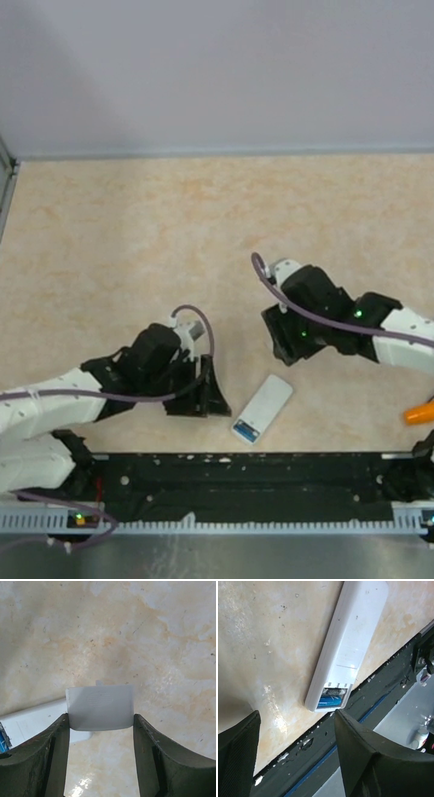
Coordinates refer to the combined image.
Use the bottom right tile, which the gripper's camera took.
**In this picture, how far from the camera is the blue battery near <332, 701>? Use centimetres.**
Around 19.7 centimetres.

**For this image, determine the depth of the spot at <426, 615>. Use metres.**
Around 0.339 metres.

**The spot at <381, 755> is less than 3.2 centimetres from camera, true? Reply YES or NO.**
NO.

